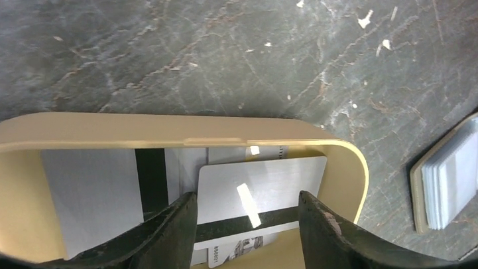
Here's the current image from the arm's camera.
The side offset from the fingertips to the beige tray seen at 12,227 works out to 0.100 m left.
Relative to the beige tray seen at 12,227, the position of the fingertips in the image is higher.
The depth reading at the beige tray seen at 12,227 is 0.122 m.
